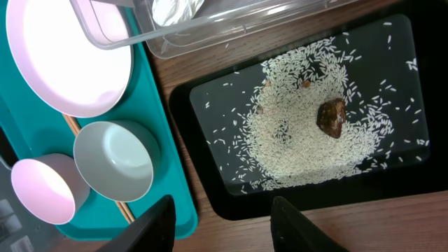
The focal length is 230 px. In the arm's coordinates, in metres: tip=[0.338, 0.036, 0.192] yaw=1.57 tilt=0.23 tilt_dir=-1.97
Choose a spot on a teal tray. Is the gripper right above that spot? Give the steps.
Teal tray: at (35, 127)
Where the gripper would land: (257, 101)
Error right in the image: about -0.365 m
Error up in the image: about -0.066 m
Image right, in the arm's axes = (cos(yaw), sin(yaw)) = (cos(1.57), sin(1.57)) = (0.001, 1.000)
Image up, in the arm's axes = (-sin(yaw), cos(yaw)) = (-1.000, 0.001)
Move = error right * image right + error up * image up = -0.365 * (0.001, 1.000) + (-0.066) * (-1.000, 0.001) = (0.066, -0.365) m
Target = tip + move = (0.338, 0.036) + (0.066, -0.365) = (0.404, -0.329) m
Length of the move = sqrt(0.066^2 + (-0.365)^2) = 0.371 m
Lined up (within 0.02 m)? 0.371 >= 0.02, so no
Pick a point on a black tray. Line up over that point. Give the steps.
Black tray: at (413, 178)
Where the gripper would land: (257, 101)
Error right in the image: about 0.176 m
Error up in the image: about -0.072 m
Image right, in the arm's axes = (cos(yaw), sin(yaw)) = (cos(1.57), sin(1.57)) = (0.001, 1.000)
Image up, in the arm's axes = (-sin(yaw), cos(yaw)) = (-1.000, 0.001)
Move = error right * image right + error up * image up = 0.176 * (0.001, 1.000) + (-0.072) * (-1.000, 0.001) = (0.072, 0.176) m
Target = tip + move = (0.338, 0.036) + (0.072, 0.176) = (0.410, 0.212) m
Length of the move = sqrt(0.072^2 + 0.176^2) = 0.190 m
Lined up before the move (within 0.02 m)? 0.190 >= 0.02, so no
